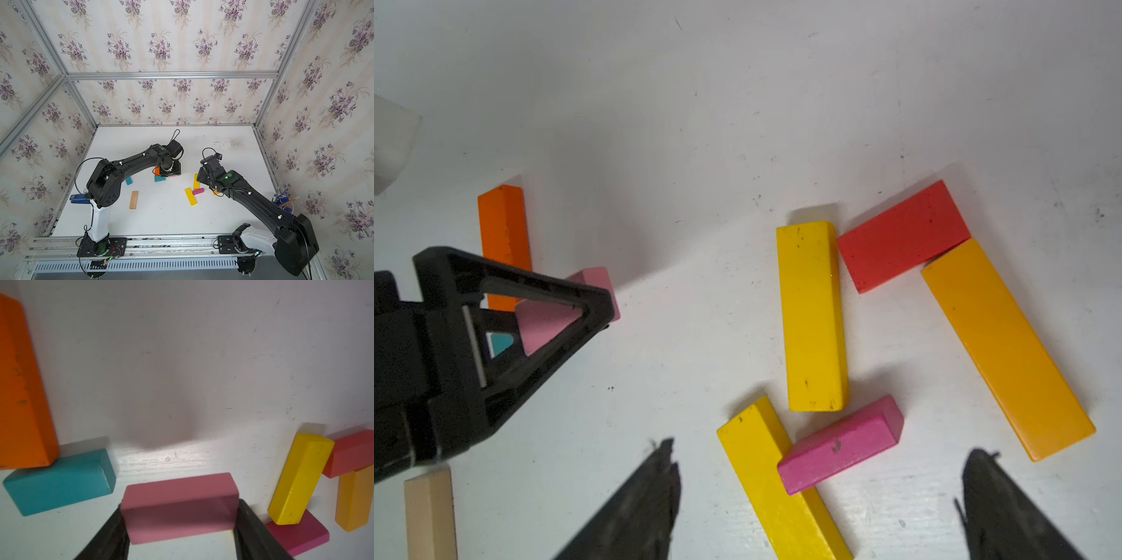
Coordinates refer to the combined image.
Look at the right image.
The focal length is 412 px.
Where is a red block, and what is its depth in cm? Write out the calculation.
Position in the image: (904, 235)
Edges: (847, 268), (958, 208)
Size in pixels = √((958 − 847)² + (268 − 208)²) = 126 px
Actual size ≈ 6.0 cm
Depth = focal length × actual size / size in pixels = 412 × 6.0 / 126 = 19.6 cm
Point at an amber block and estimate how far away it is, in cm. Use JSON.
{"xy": [1009, 349], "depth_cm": 18.4}
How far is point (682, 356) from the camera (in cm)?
25.1
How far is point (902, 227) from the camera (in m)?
0.202
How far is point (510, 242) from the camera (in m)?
0.286
